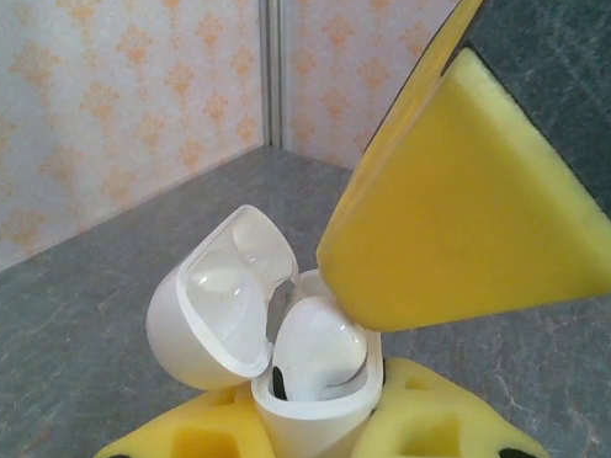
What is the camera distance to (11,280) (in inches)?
22.51

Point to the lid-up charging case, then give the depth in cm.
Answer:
[304, 442], 7.1 cm

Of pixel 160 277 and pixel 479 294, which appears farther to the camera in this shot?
pixel 160 277

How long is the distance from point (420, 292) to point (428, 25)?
737 millimetres

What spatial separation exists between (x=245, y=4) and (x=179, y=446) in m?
0.84

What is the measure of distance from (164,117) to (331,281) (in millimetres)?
729

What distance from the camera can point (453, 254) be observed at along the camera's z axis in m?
0.06

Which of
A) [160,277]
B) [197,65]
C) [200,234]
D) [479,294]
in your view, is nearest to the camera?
[479,294]

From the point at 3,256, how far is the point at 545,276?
67.2cm

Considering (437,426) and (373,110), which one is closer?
(437,426)

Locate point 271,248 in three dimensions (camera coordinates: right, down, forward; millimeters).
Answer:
(-8, 4, 116)

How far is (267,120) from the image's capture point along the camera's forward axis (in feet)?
3.05

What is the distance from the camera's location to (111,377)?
0.45 meters

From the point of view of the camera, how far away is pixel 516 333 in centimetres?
50.5

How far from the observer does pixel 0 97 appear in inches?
21.30

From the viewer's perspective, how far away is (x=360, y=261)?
2.54 inches

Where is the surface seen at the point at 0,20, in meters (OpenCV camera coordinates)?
(-0.330, -0.226, 0.517)

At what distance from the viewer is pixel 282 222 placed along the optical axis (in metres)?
0.69
